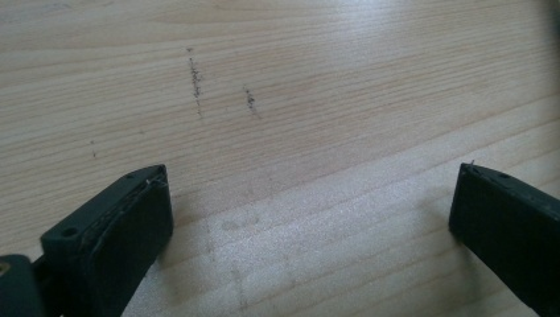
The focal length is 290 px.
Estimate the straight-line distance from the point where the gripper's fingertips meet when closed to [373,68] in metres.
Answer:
0.059

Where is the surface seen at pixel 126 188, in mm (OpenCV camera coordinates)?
(-38, 7, 70)

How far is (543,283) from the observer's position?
6.0cm

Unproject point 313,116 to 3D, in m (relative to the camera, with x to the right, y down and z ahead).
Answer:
(0.013, -0.017, 0.116)

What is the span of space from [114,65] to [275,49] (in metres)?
0.074

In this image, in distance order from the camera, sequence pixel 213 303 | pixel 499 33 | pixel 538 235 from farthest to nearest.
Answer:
pixel 499 33 > pixel 213 303 > pixel 538 235

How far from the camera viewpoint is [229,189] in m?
0.102

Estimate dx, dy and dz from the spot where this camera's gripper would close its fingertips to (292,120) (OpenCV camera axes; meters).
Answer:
(-0.005, -0.023, 0.001)

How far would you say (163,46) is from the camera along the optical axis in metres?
0.134

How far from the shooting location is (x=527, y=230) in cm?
6.2

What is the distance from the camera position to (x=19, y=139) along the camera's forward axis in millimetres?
112

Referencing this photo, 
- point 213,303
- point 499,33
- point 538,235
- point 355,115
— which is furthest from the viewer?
point 499,33

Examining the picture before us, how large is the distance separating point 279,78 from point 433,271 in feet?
0.303

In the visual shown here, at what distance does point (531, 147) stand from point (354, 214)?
7.5 centimetres

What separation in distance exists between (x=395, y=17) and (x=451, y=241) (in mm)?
108

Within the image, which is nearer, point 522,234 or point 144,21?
point 522,234

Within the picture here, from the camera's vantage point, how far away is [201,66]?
0.420 ft

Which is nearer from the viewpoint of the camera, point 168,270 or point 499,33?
point 168,270

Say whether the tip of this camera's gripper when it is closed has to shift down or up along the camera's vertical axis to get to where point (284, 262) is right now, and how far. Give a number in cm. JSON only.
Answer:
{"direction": "down", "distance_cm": 2.6}

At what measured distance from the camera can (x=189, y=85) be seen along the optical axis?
4.87 inches

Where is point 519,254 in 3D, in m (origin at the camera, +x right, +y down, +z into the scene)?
(0.055, 0.022, 0.065)

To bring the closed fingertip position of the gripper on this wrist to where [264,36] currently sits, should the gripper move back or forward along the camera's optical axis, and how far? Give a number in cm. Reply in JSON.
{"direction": "forward", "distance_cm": 2.3}

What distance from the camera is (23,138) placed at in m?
0.113

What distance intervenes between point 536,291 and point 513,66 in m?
0.107

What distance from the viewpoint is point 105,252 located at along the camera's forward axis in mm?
58

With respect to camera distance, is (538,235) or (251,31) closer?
(538,235)
